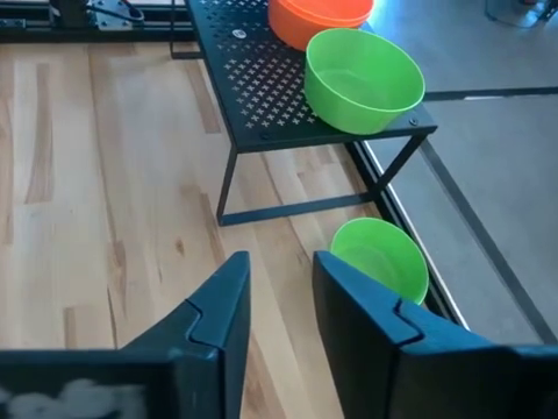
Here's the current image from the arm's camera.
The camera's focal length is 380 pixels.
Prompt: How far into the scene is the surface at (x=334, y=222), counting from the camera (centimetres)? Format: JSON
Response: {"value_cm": 50.8}

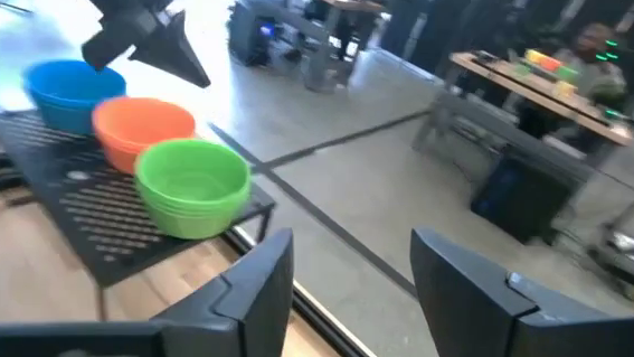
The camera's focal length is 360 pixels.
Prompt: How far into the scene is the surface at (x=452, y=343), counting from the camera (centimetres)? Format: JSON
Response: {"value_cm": 8.0}

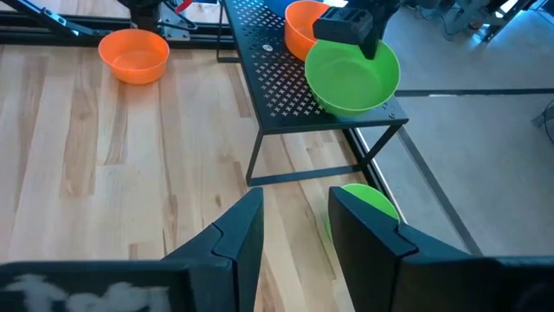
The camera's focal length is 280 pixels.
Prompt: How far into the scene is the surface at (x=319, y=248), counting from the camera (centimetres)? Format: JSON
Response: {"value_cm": 43.5}

